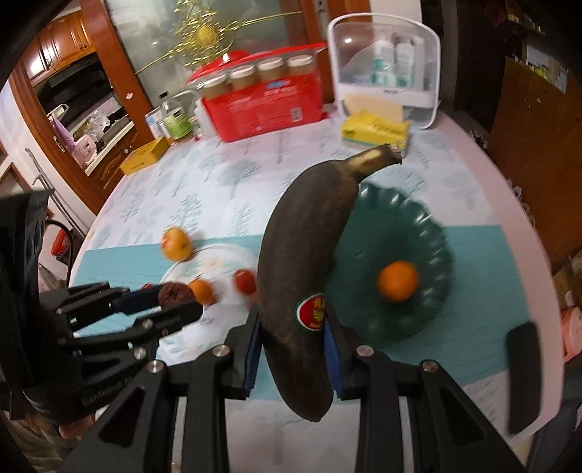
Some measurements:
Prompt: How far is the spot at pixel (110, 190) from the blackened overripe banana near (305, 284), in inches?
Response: It comes to 67.9 inches.

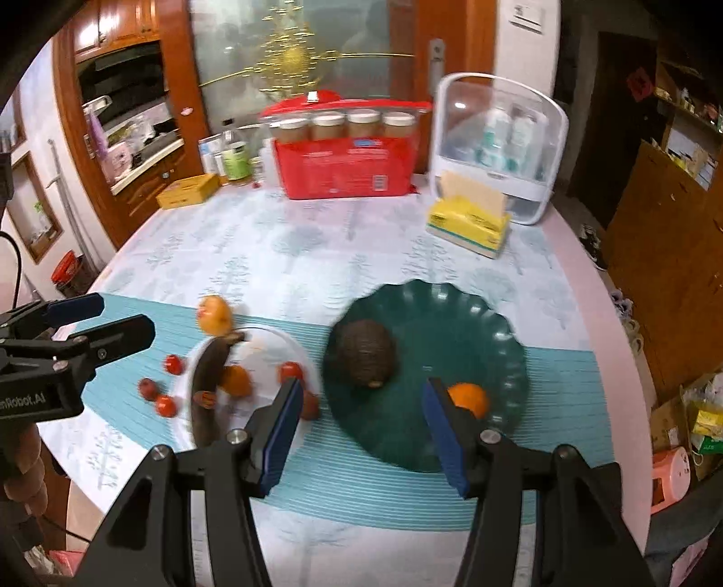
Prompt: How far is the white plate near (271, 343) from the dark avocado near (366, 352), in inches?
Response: It comes to 5.6 inches.

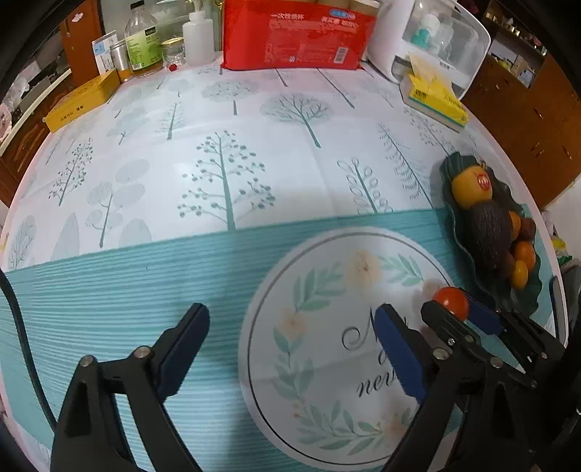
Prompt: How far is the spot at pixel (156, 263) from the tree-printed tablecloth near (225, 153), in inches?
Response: It comes to 5.0 inches.

